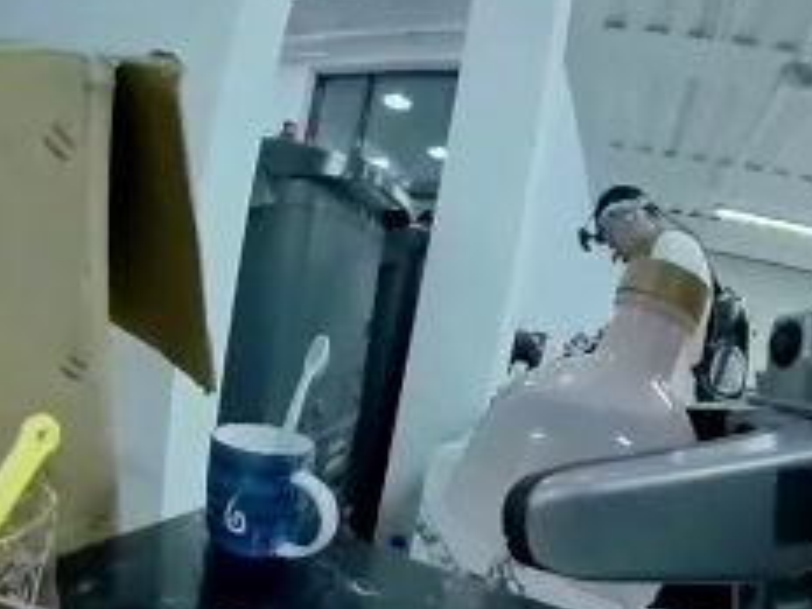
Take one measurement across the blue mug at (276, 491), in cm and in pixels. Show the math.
Real size ≈ 8.4 cm
Edge pixels: (208, 491), (330, 491)
Size in pixels = 330 − 208 = 122 px
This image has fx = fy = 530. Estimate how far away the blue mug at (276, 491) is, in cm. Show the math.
Depth = focal length × real size / size in pixels = 530 × 8.4 / 122 = 36.5 cm
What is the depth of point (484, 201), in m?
1.33
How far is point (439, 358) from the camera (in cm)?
139.4
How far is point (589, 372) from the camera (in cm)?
15.5
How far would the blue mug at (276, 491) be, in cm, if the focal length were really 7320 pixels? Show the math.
Depth = focal length × real size / size in pixels = 7320 × 8.4 / 122 = 504.0 cm
